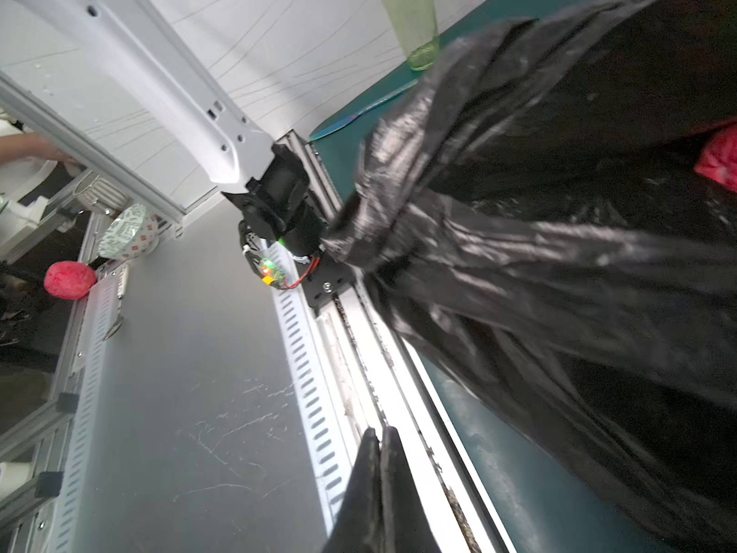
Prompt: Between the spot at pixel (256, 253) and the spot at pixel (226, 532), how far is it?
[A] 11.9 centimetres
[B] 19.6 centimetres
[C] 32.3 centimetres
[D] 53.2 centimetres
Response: C

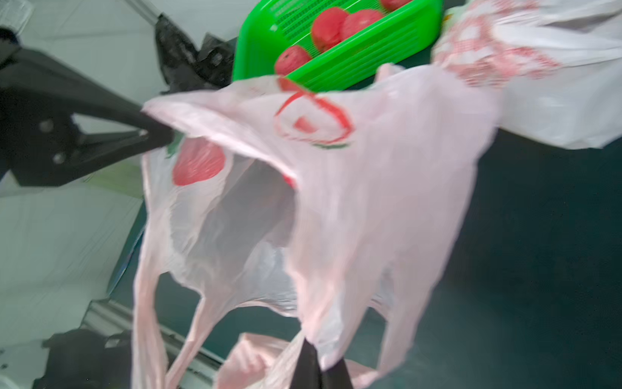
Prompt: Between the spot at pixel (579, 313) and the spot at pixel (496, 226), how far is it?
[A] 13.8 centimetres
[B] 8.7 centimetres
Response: B

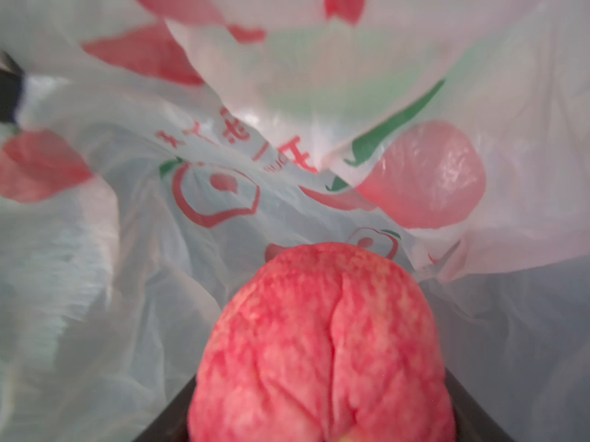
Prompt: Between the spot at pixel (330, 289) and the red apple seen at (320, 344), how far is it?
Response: 1.3 centimetres

